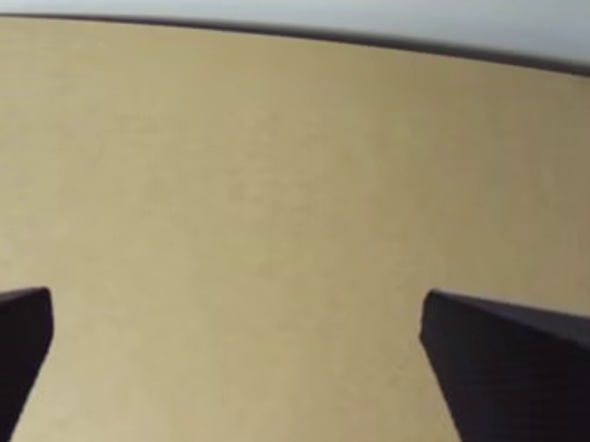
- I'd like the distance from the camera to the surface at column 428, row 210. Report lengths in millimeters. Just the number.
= 463
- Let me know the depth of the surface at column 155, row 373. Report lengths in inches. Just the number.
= 15.8
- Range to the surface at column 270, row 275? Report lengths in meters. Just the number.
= 0.431
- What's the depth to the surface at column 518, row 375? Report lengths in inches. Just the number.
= 3.2
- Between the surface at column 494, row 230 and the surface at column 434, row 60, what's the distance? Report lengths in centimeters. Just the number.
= 14.9
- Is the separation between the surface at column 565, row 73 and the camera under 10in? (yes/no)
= No.
